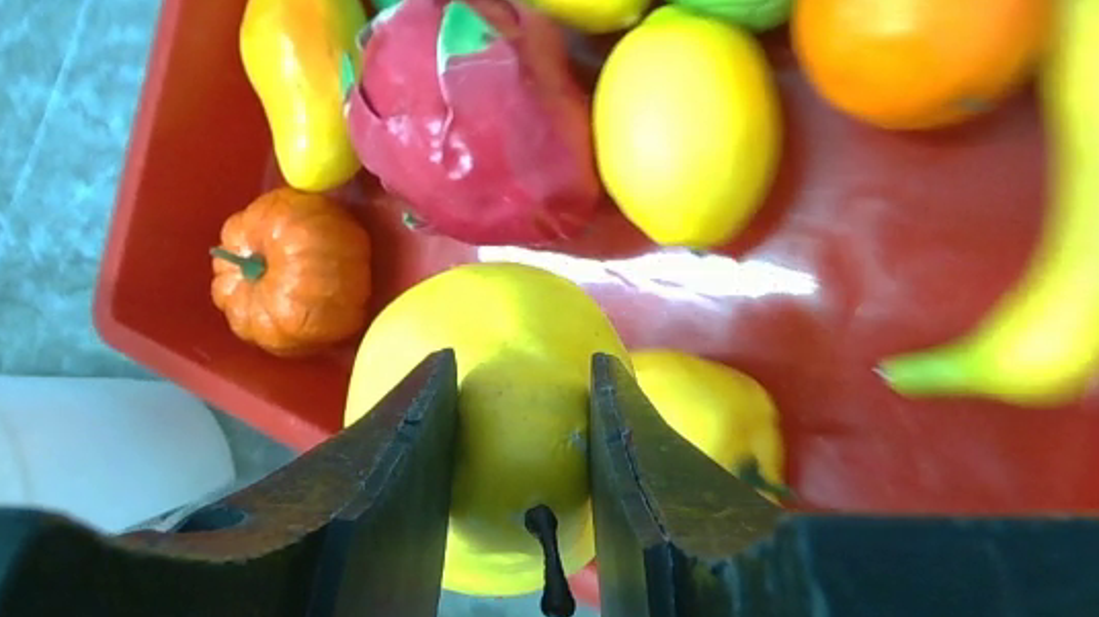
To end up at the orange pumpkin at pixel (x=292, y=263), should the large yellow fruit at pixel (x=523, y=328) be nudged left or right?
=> left
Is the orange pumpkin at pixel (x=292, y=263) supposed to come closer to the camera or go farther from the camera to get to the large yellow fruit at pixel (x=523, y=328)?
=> closer
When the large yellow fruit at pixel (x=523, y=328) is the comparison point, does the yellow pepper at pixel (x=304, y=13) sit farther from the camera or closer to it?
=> farther
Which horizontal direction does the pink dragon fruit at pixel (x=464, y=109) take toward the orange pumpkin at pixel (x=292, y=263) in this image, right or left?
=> left
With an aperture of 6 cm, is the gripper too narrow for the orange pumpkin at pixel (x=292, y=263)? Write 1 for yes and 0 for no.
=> 1
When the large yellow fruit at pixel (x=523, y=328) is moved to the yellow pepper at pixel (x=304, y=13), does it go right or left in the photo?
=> left
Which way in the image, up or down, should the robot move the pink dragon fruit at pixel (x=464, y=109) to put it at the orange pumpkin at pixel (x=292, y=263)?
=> down
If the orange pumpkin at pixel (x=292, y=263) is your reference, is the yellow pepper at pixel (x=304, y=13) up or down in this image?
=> up
